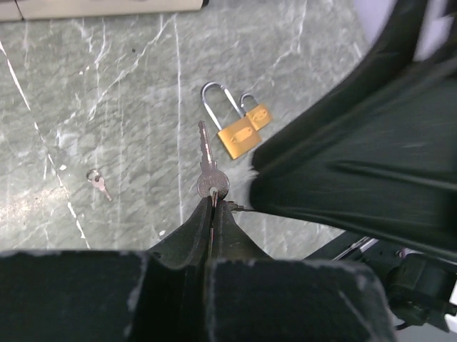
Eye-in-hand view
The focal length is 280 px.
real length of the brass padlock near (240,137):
11.7 centimeters
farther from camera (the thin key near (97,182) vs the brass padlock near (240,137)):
the brass padlock
